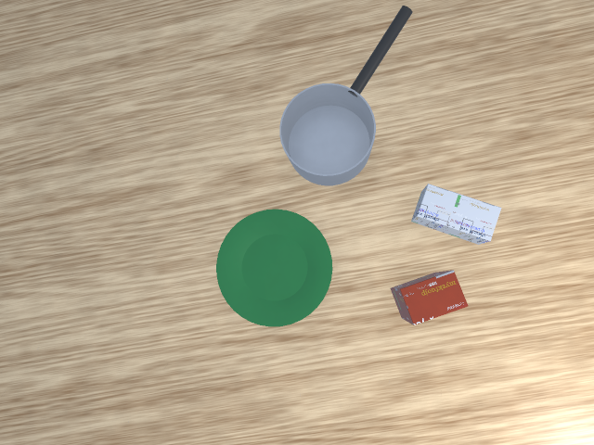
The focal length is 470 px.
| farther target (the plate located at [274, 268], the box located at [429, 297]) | the plate |
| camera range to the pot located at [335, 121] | 919 mm |
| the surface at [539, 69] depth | 896 mm |
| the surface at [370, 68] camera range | 823 mm |
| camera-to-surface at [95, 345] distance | 913 mm |
